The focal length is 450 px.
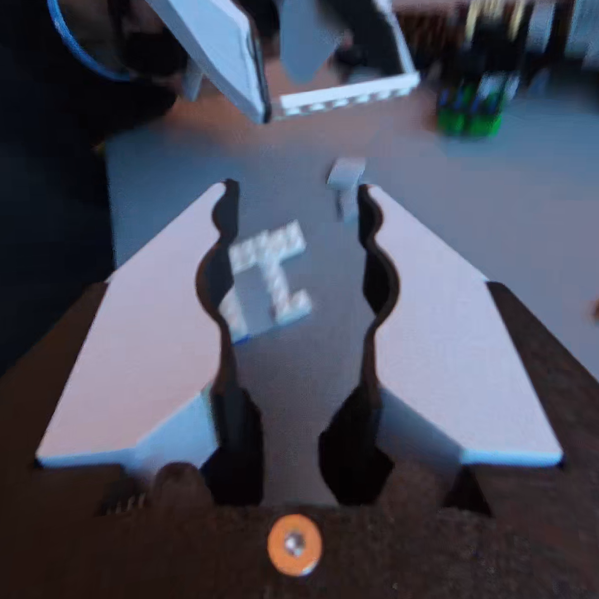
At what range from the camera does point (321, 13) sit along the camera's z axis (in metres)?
0.162

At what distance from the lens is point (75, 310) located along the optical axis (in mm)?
88

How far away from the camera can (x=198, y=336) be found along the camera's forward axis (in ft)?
0.270

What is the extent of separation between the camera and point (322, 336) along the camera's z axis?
0.678 feet

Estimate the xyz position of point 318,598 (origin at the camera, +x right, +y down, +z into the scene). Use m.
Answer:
(0.002, 0.029, 0.051)

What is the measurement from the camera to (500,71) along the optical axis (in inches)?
8.16

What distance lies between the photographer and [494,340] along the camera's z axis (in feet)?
0.267

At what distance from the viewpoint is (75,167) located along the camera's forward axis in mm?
286

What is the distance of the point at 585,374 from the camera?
76 mm

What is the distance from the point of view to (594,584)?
5.5cm
